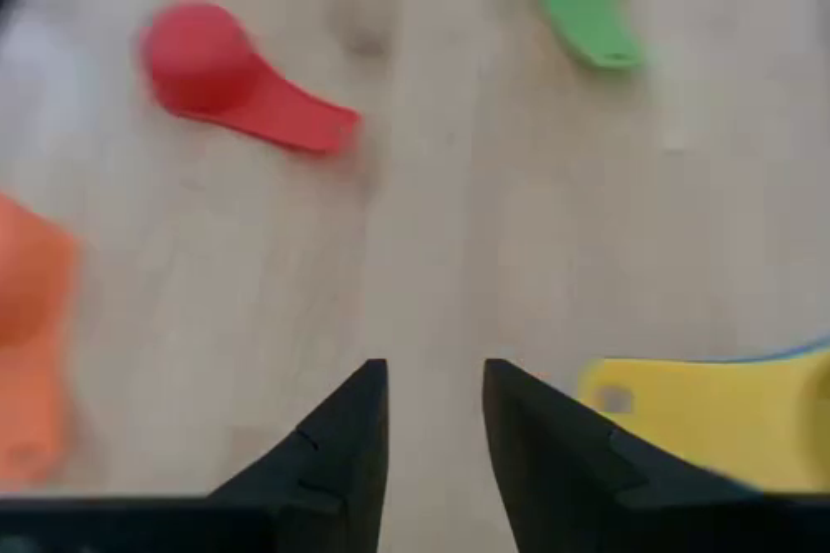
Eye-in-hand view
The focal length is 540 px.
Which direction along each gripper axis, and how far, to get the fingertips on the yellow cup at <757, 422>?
right by 10.4 centimetres, down by 4.0 centimetres, forward by 4.7 centimetres
